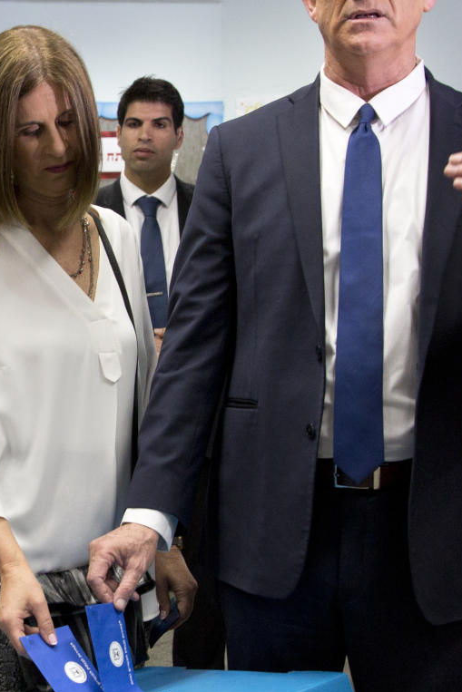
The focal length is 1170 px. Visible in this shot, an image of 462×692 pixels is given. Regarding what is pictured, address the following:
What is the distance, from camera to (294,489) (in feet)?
4.35

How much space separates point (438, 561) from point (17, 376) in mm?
549

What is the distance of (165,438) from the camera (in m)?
1.39

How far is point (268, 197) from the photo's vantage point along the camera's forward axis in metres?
1.40

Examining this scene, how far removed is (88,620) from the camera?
3.93ft

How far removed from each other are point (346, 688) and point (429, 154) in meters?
0.61

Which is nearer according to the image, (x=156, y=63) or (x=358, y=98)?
(x=358, y=98)

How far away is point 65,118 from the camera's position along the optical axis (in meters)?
1.45

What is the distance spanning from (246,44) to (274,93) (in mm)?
282

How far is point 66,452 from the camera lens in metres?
1.44

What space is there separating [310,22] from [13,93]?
13.2 ft

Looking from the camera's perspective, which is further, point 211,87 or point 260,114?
point 211,87

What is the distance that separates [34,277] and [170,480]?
312mm

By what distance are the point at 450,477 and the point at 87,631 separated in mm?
491

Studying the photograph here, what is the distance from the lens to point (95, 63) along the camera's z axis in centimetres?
549

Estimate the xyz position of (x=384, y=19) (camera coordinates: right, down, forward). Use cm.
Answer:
(18, -38, 136)

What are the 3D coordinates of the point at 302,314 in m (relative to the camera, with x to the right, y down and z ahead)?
(0.08, -0.04, 1.35)

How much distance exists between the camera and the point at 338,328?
134 cm

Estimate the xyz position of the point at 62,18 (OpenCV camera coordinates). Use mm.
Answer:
(-778, -1511, 5487)

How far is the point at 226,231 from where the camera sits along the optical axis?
4.74 feet

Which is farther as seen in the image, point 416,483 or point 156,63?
point 156,63
